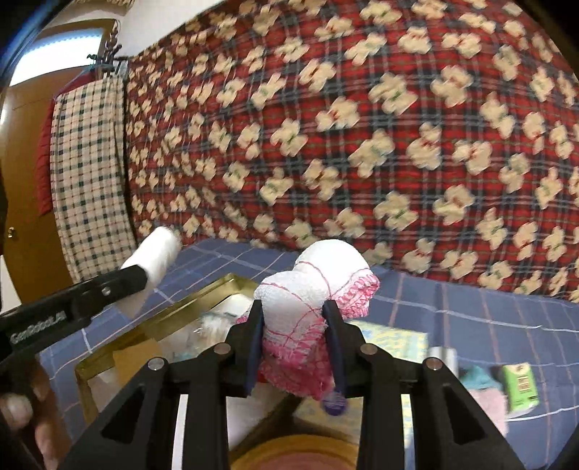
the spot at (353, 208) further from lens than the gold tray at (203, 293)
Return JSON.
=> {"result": true}
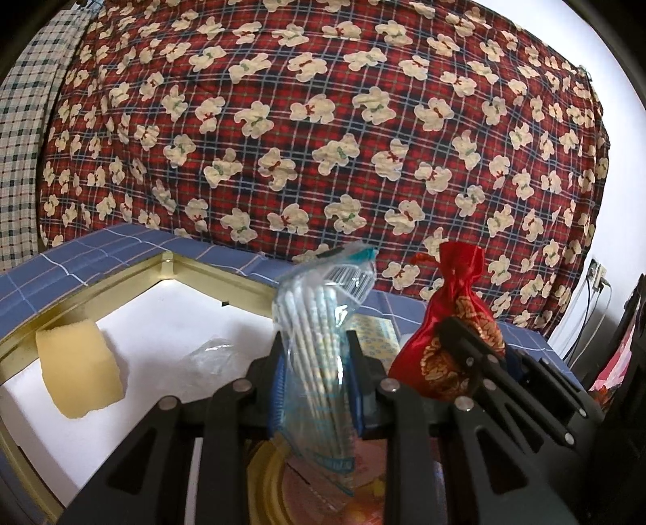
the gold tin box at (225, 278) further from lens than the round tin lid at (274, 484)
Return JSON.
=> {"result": true}
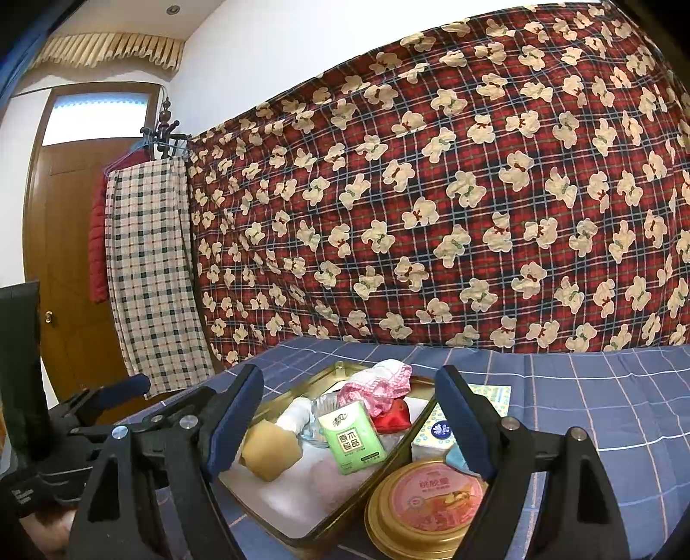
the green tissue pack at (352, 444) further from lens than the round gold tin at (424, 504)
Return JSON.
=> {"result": true}
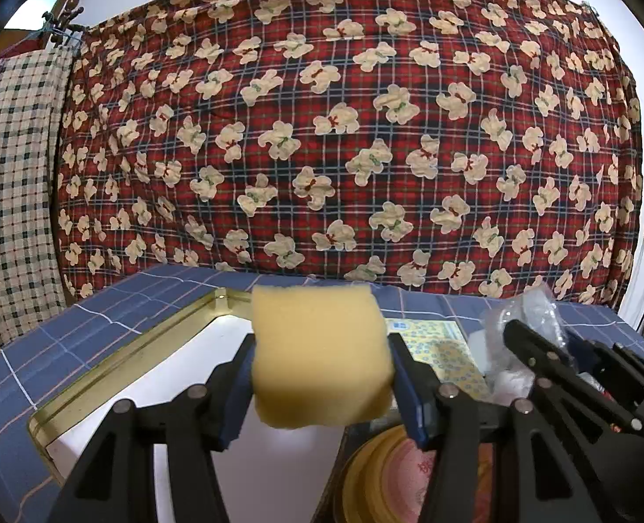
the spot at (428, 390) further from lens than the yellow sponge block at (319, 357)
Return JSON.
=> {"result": false}
